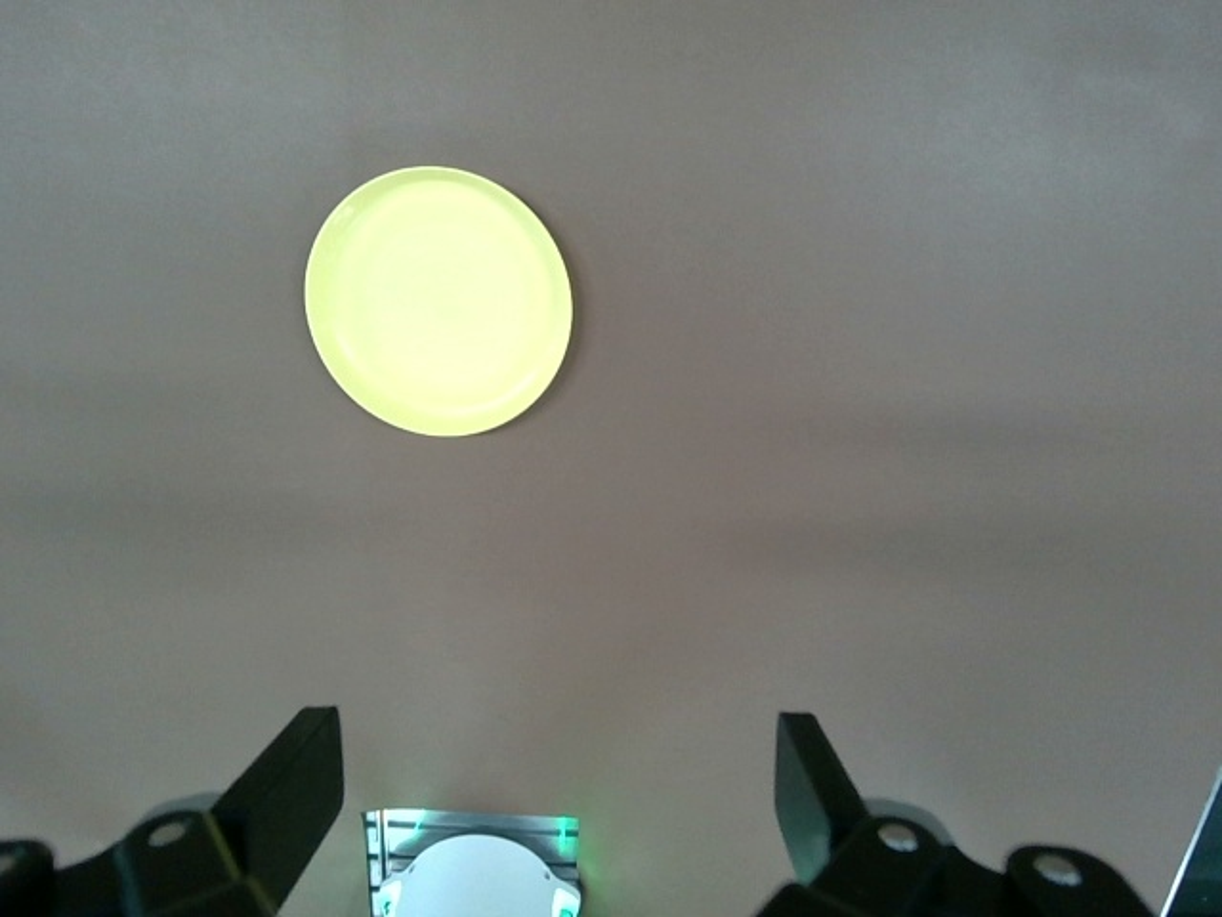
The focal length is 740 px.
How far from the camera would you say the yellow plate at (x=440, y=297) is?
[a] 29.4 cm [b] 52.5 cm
b
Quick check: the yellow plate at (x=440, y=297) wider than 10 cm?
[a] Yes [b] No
a
